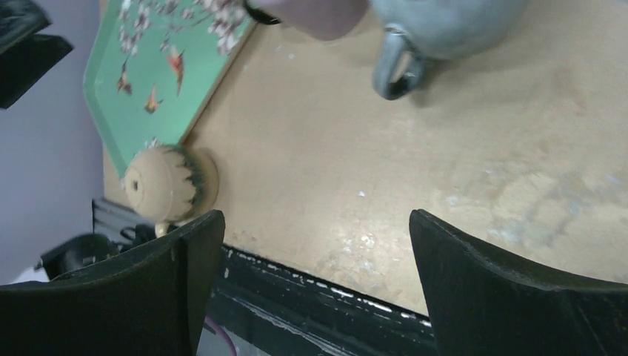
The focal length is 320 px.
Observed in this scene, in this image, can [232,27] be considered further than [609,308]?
Yes

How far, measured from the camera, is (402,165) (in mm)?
280

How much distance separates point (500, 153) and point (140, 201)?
37.1 cm

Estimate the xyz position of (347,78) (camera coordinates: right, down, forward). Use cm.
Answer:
(2.6, -9.9, 30.5)

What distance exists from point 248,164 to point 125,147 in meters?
0.311

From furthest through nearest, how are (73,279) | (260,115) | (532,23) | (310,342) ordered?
(260,115) > (310,342) > (532,23) > (73,279)

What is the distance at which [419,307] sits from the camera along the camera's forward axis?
0.923ft

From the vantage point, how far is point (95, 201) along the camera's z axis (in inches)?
25.90

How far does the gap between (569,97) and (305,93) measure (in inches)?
8.75

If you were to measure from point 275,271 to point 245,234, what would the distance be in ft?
0.210

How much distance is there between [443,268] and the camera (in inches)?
4.27

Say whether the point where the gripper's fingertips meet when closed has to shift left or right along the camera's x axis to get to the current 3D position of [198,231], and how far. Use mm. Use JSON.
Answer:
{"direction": "left", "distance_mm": 43}

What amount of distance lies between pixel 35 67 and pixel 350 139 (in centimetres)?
27.6

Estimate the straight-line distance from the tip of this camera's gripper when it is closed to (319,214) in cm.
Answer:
18.7

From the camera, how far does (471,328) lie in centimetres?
8.9

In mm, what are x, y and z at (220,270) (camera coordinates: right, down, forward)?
(-135, 117, 434)

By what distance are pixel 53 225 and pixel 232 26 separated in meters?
0.538

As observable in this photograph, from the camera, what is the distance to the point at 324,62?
318mm

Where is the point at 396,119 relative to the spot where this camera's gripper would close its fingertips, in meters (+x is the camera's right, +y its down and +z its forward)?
(0.068, -0.070, 0.131)

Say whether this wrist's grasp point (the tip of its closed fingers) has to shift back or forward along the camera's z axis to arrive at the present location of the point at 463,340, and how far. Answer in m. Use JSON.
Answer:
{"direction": "back", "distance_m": 0.055}

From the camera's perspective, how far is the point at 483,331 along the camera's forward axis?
8.3 cm

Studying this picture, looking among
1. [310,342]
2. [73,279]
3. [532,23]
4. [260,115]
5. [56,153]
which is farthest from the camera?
[56,153]

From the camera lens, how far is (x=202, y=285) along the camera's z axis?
0.121m

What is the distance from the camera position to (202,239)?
0.395 ft

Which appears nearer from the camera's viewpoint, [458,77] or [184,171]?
[458,77]

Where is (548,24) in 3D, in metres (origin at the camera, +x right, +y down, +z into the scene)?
(0.154, -0.107, 0.214)

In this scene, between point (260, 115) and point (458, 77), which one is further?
point (260, 115)
